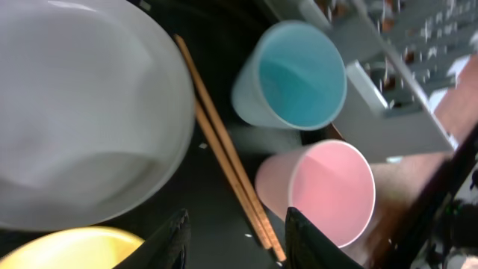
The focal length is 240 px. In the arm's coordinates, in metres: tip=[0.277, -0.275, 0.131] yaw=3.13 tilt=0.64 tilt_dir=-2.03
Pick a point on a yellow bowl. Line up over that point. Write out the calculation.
Yellow bowl: at (92, 247)
Going straight down, the gripper lands at: (191, 186)
Offset right in the picture ≈ -0.076 m
Offset up in the picture ≈ -0.045 m
Picture right, in the arm's axes = (cos(yaw), sin(yaw)) = (cos(3.13), sin(3.13)) = (-1.000, 0.012)
Picture up, in the arm's axes = (-sin(yaw), cos(yaw)) = (-0.012, -1.000)
Move = offset right * picture right + offset up * picture up = -0.076 * (-1.000, 0.012) + (-0.045) * (-0.012, -1.000) = (0.077, 0.044) m
Target = tip + move = (0.277, -0.275) + (0.077, 0.044) = (0.354, -0.231) m
Length of the move = sqrt(0.077^2 + 0.044^2) = 0.089 m
Lined up to begin with (within 0.02 m)? 0.089 >= 0.02, so no
